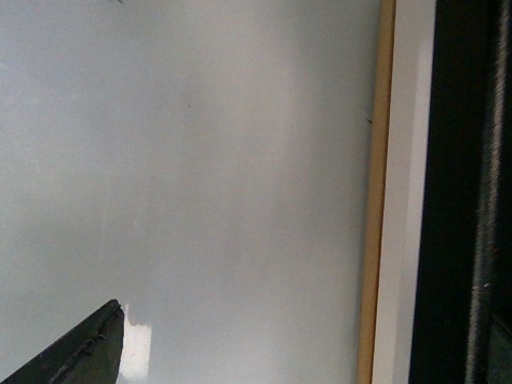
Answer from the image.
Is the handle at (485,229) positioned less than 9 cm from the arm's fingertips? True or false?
true
